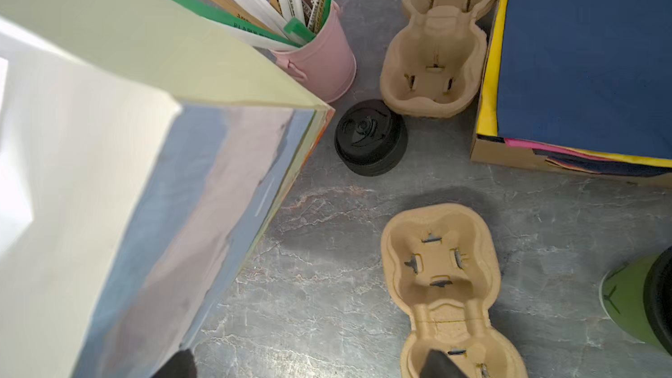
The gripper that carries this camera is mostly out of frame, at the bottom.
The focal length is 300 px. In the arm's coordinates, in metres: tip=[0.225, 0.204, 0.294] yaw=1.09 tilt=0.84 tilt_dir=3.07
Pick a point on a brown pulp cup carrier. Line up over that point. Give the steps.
Brown pulp cup carrier: pixel (442, 273)
Spot straight below the gripper: (405, 311)
Offset right in the image ~ 0.044 m
Offset up in the image ~ 0.037 m
Image right, in the arm's axes = (cos(yaw), sin(yaw)) = (cos(1.09), sin(1.09)) = (0.462, 0.887)
Image up, in the arm's axes = (-sin(yaw), cos(yaw)) = (-0.887, 0.462)
Move = offset right * image right + offset up * image up = 0.044 * (0.462, 0.887) + 0.037 * (-0.887, 0.462) = (-0.012, 0.056) m
Target = tip + move = (0.225, 0.204) + (-0.012, 0.056) = (0.213, 0.260) m
Length of the move = sqrt((-0.012)**2 + 0.056**2) = 0.057 m
Already lined up (within 0.02 m)? 0.057 >= 0.02, so no
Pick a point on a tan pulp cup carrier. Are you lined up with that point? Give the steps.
Tan pulp cup carrier: pixel (436, 52)
Spot straight below the gripper: (405, 311)
Offset right in the image ~ 0.065 m
Offset up in the image ~ 0.278 m
Image right, in the arm's axes = (cos(yaw), sin(yaw)) = (cos(1.09), sin(1.09)) = (0.462, 0.887)
Image up, in the arm's axes = (-sin(yaw), cos(yaw)) = (-0.887, 0.462)
Move = offset right * image right + offset up * image up = 0.065 * (0.462, 0.887) + 0.278 * (-0.887, 0.462) = (-0.217, 0.186) m
Target = tip + move = (0.225, 0.204) + (-0.217, 0.186) = (0.008, 0.390) m
Length of the move = sqrt((-0.217)**2 + 0.186**2) = 0.286 m
Lined up (within 0.02 m)? 0.286 >= 0.02, so no
